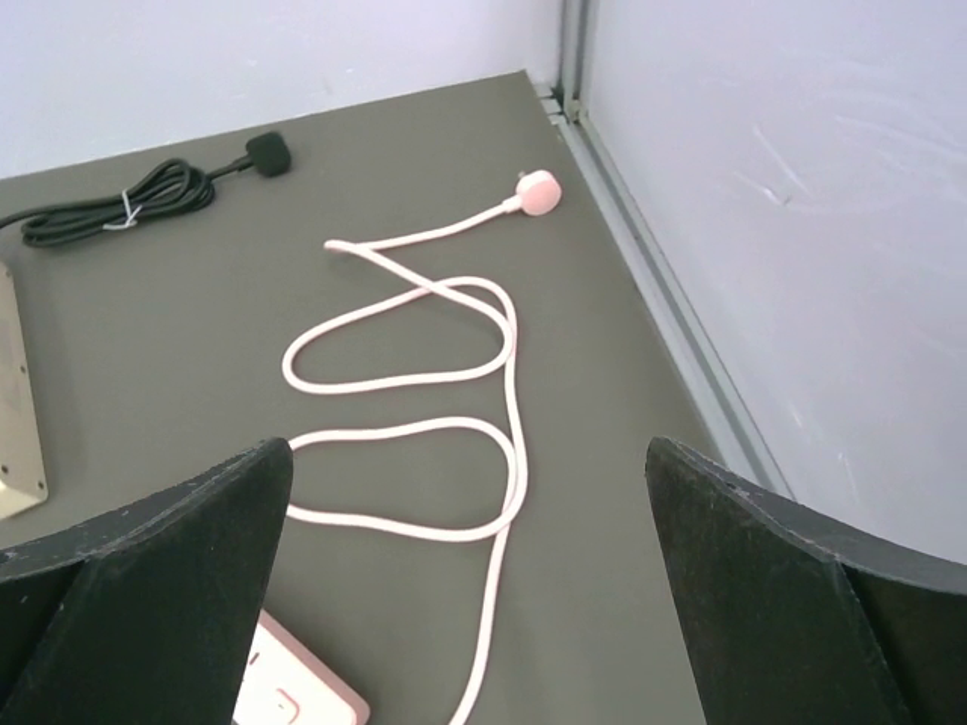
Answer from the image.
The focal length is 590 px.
- fingertips to the pink power strip: 247 mm
